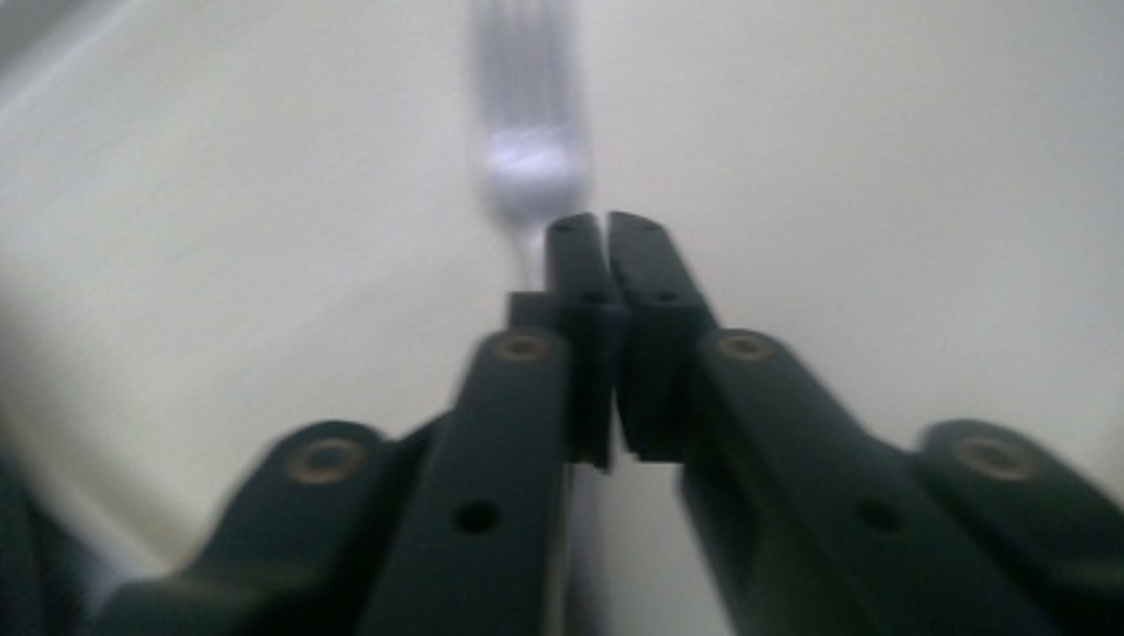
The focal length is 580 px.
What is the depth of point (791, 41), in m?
0.152
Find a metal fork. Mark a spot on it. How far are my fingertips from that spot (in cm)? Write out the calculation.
Where the fingertips would meet: at (587, 293), depth ~ 10.8 cm
Metal fork: at (536, 165), depth ~ 13.8 cm
Forward = object depth - fingertip depth = 13.8 - 10.8 = 3.0 cm
Right of the fingertips ~ -1.1 cm
Down from the fingertips ~ -3.2 cm
Total distance = sqrt(forward**2 + right**2 + down**2) = sqrt(3.0**2 + (-1.1)**2 + (-3.2)**2) = 4.5 cm
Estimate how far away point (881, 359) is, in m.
0.146
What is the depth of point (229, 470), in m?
0.124
